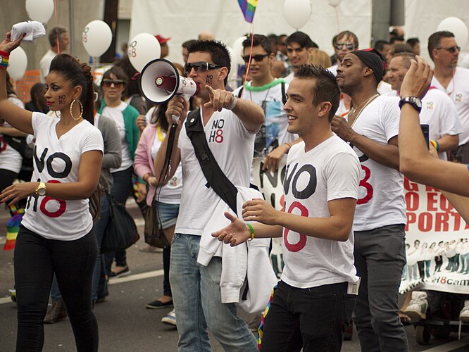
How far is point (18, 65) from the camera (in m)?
16.934
